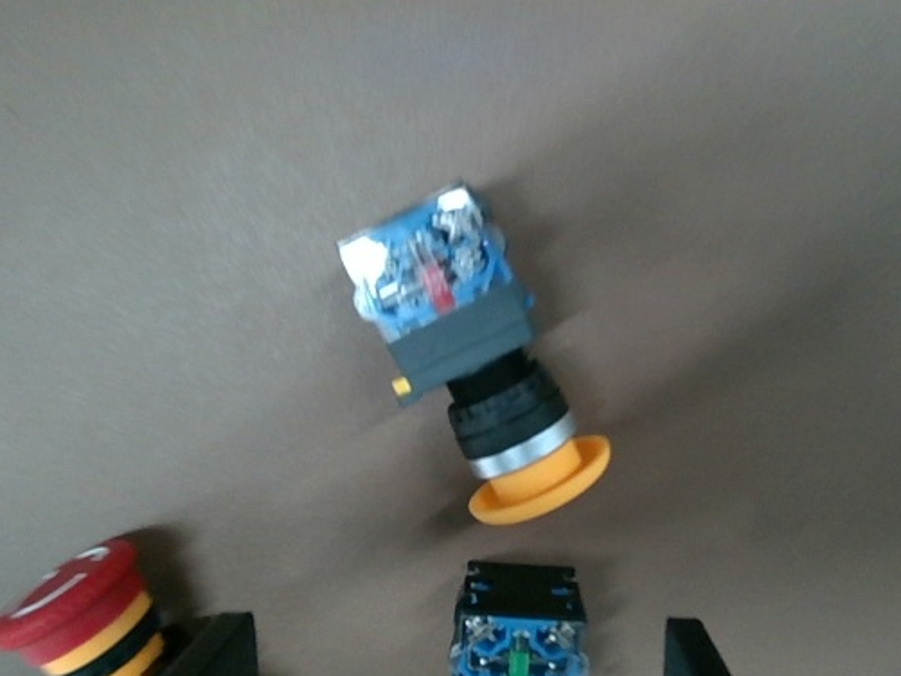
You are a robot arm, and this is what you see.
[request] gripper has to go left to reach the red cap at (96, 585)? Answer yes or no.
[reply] yes
